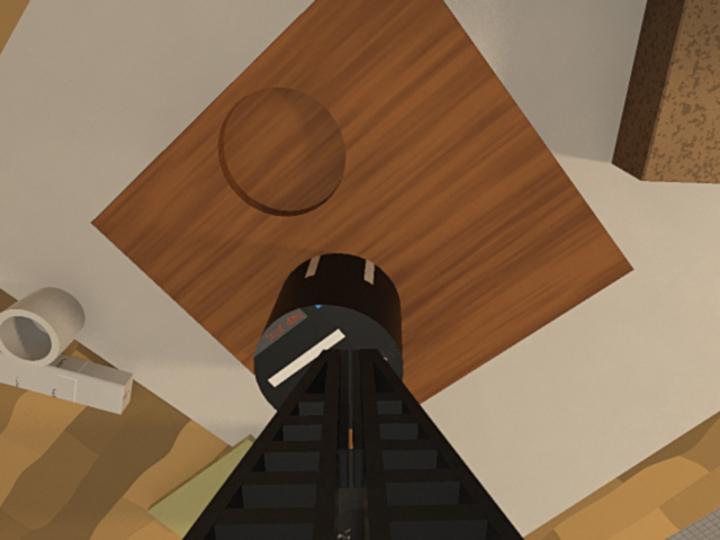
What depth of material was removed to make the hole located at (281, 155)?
roughly 7 millimetres

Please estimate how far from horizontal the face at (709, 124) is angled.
roughly 0 deg

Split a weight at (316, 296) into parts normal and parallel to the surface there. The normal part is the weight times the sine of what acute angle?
roughly 0 deg

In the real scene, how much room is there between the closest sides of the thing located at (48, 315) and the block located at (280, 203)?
roughly 83 millimetres

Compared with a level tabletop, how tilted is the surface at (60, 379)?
roughly 0 deg

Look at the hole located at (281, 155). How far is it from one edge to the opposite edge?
roughly 44 millimetres

